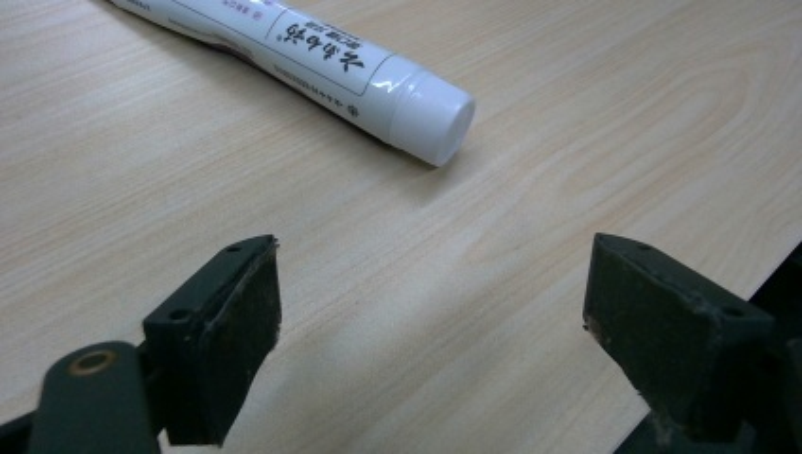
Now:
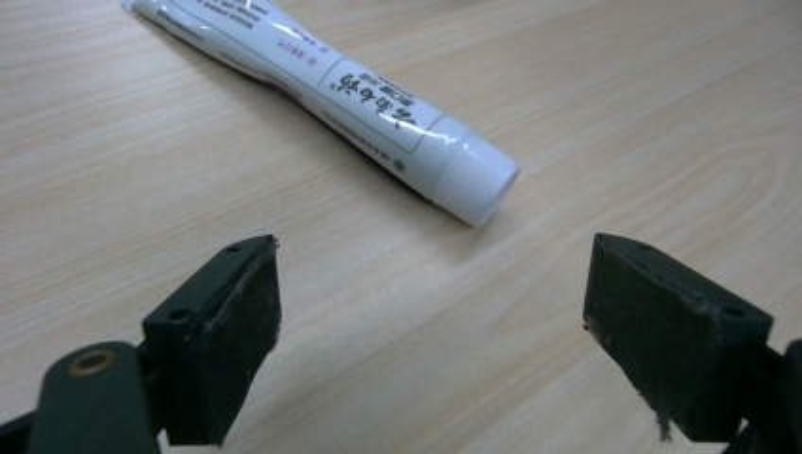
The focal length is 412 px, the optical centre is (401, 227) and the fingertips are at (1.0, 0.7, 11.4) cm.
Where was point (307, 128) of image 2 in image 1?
[262, 87]
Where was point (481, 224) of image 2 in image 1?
[443, 163]
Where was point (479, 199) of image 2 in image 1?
[433, 134]
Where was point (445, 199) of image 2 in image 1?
[401, 139]
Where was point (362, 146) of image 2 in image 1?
[315, 96]
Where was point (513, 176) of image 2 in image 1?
[466, 109]
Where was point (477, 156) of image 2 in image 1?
[426, 90]
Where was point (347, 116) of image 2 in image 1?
[297, 67]
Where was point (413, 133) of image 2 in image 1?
[361, 75]
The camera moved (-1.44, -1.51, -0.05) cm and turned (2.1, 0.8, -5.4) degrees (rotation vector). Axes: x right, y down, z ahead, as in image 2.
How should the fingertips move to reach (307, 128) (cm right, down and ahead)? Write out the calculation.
Same point in image 1: (262, 87)
Lens distortion: small
Corrected for the turn = (262, 87) rotated by (-2.1, -0.8, 5.4) degrees = (270, 90)
Shift in y = 90 − 128 = -38 px
Pixels from centre = 90 − 227 = -137 px
Depth = (focal length × move down − pixels from centre × move ahead) / shift = (412 × (-1.51) − (-137) × (-0.05)) / (-38) = (-622.12 − 6.85) / (-38) = -628.97 / (-38) = 16.6 cm
Right of the camera = (x − centre x) × depth / focal length = (307 − 401) × 16.6 / 412 = -3.8 cm
Down from the camera = (y − centre y) × depth / focal length = (128 − 227) × 16.6 / 412 = -4.0 cm
Offset = (right, down, depth) − fingertips = (-3.8, -4.0, 16.6) − (1.0, 0.7, 11.4) = (-4.8, -4.7, 5.2) cm
Between the fingers? no
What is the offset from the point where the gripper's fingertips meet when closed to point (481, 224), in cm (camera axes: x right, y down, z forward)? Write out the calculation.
Same point in image 1: (443, 163)
Lens distortion: small
Corrected for the turn = (443, 163) rotated by (-2.1, -0.8, 5.4) degrees = (442, 182)
Shift in y = 182 − 224 = -42 px
Pixels from centre = 182 − 227 = -45 px
Depth = (focal length × move down − pixels from centre × move ahead) / shift = (412 × (-1.51) − (-45) × (-0.05)) / (-42) = (-622.12 − 2.25) / (-42) = -624.37 / (-42) = 14.9 cm
Right of the camera = (x − centre x) × depth / focal length = (481 − 401) × 14.9 / 412 = 2.9 cm
Down from the camera = (y − centre y) × depth / focal length = (224 − 227) × 14.9 / 412 = -0.1 cm
Offset = (right, down, depth) − fingertips = (2.9, -0.1, 14.9) − (1.0, 0.7, 11.4) = (1.9, -0.8, 3.5) cm
Between the fingers? no
